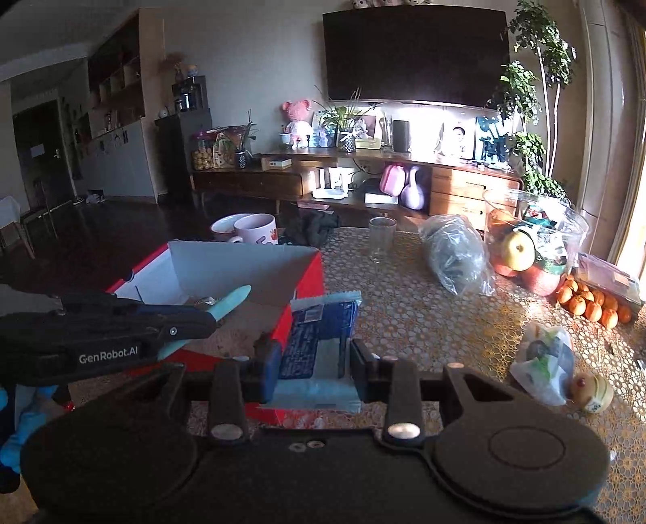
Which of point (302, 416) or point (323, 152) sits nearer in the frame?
point (302, 416)

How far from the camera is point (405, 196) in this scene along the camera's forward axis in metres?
1.706

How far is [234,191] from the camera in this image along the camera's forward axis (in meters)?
2.264

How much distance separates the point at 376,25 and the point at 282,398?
2.071m

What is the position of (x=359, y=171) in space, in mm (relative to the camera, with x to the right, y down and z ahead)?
(298, -735, 2020)

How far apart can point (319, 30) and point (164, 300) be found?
6.858ft

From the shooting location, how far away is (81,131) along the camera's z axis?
10.452 feet

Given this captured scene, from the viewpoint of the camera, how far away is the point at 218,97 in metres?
2.240

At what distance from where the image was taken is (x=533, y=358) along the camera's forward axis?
28.2 cm

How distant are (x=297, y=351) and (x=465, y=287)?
0.415 m

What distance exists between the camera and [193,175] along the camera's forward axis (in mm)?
2388

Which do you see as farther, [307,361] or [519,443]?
[307,361]

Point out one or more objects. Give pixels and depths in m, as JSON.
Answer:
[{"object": "blue packet", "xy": [319, 339], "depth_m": 0.152}]

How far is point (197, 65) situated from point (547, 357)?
3093mm

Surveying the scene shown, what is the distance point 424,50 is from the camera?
133.0 cm

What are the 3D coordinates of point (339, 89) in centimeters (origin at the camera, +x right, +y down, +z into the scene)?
(14.7, -123.4, 171.9)

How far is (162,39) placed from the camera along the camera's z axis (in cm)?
209.1

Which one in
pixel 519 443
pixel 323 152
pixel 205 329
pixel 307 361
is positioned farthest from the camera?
pixel 323 152
